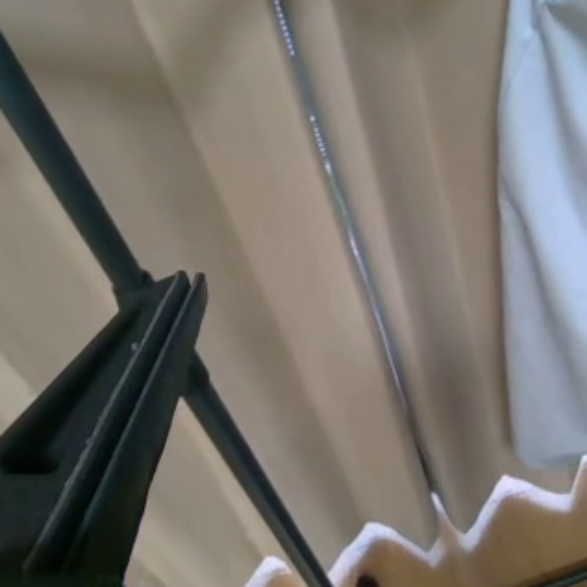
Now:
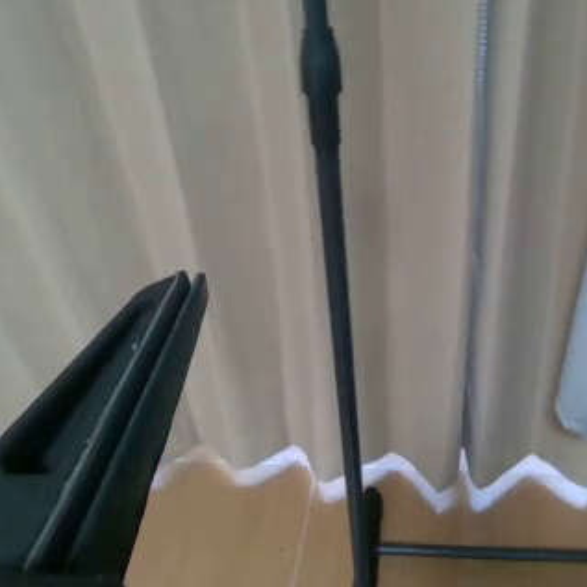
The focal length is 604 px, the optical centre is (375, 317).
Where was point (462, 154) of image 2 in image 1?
[343, 267]
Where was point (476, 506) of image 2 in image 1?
[467, 546]
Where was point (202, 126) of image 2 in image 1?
[42, 328]
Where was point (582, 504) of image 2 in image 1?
[566, 508]
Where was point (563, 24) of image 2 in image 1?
[407, 110]
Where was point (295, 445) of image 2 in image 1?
[269, 556]
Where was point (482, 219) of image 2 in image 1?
[386, 316]
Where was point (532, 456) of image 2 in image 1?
[504, 477]
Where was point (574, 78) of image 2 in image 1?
[436, 154]
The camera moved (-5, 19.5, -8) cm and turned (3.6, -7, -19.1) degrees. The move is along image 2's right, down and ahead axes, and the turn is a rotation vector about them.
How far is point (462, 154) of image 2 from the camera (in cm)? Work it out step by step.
Same point in image 1: (343, 267)
Lens distortion: small
Corrected for the turn = (343, 267) rotated by (-3.6, 7, 19.1) degrees = (427, 309)
Parallax in y = 309 - 154 = 155 px
Pixels from centre = 309 - 317 = -8 px
Depth = (focal length · move down - pixels from centre · move ahead) / parallax = (604 · 19.5 - (-8) · (-8)) / 155 = (11778 - 64) / 155 = 11714 / 155 = 75.6 cm
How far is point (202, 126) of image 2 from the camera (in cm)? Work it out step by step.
Same point in image 1: (42, 328)
Lens distortion: small
Corrected for the turn = (42, 328) rotated by (-3.6, 7, 19.1) degrees = (140, 272)
Parallax in y = 272 - 126 = 146 px
Pixels from centre = 272 - 317 = -45 px
Depth = (focal length · move down - pixels from centre · move ahead) / parallax = (604 · 19.5 - (-45) · (-8)) / 146 = (11778 - 360) / 146 = 11418 / 146 = 78.2 cm
